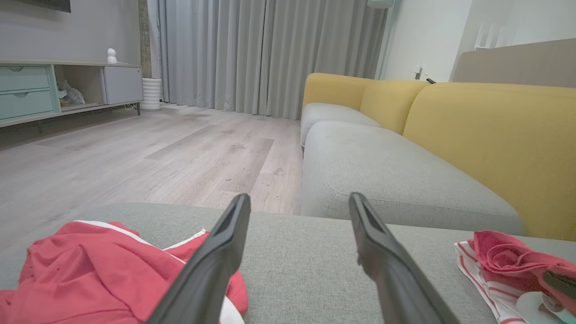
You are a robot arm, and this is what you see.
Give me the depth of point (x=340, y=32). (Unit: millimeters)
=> 3291 mm or so.
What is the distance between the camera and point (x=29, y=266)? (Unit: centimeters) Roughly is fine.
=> It's about 21 cm away.
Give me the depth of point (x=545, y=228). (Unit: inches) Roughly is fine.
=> 23 in from the camera.
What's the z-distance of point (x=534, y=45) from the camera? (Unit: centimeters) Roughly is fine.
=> Maybe 104 cm.
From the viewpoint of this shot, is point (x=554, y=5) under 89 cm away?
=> nope
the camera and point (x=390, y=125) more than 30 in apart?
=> yep
